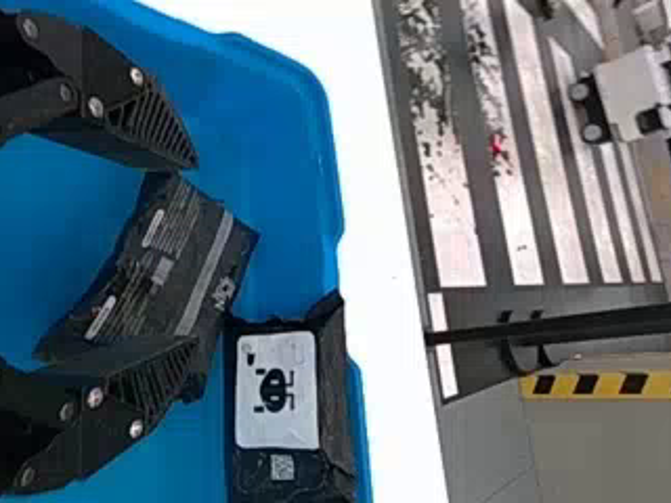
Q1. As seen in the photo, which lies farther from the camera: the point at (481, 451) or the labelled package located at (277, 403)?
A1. the point at (481, 451)

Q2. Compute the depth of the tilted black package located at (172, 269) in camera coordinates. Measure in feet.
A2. about 0.8 feet

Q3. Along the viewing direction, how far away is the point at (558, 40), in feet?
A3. about 14.0 feet

